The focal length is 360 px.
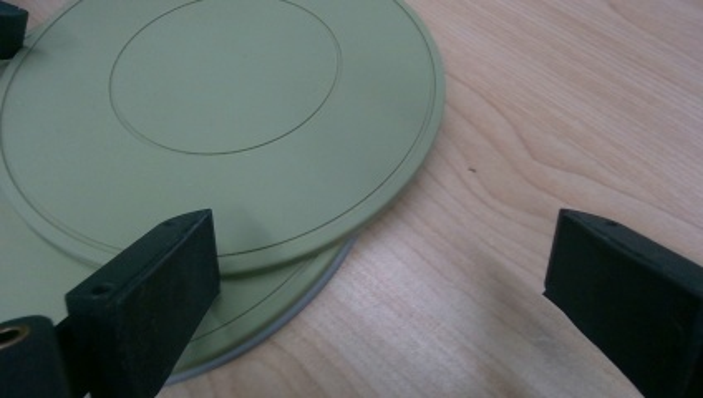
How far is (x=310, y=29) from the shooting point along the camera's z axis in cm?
14.6

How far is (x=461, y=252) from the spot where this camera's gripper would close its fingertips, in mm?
30

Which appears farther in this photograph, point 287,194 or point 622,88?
point 622,88

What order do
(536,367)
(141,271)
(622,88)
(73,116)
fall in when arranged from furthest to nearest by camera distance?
(622,88) > (73,116) > (536,367) > (141,271)

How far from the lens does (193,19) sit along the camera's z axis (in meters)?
0.147

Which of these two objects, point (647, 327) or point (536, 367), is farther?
point (536, 367)

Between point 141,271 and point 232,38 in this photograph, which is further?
point 232,38

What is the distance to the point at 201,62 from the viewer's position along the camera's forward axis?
137 millimetres

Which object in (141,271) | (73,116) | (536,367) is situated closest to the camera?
(141,271)

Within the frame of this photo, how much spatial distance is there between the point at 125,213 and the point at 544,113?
0.155m

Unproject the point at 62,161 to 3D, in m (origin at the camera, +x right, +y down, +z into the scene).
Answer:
(-0.094, -0.012, 0.116)

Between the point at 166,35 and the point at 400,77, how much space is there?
0.309 feet

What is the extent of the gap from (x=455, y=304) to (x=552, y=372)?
32 mm

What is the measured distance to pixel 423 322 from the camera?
107 millimetres

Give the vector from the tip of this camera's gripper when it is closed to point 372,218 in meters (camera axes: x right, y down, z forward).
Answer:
(-0.002, 0.000, 0.004)

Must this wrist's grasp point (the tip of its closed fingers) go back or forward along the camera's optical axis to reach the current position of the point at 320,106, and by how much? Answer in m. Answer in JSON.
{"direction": "forward", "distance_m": 0.018}

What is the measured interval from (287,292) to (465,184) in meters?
0.072

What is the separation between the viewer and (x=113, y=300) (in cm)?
5.4

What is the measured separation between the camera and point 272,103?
0.130 meters

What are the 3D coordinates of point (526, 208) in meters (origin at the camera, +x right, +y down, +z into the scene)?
(0.061, 0.003, 0.125)

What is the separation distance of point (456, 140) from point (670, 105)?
0.308 ft

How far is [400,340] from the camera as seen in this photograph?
0.344 feet

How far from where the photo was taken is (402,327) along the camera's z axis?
106 millimetres

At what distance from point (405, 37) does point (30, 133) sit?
140 millimetres

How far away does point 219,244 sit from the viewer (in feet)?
0.355

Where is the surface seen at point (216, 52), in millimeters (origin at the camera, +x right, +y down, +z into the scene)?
(-52, -57, 140)

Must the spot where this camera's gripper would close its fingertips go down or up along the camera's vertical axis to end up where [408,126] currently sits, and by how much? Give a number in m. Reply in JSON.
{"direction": "up", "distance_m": 0.032}
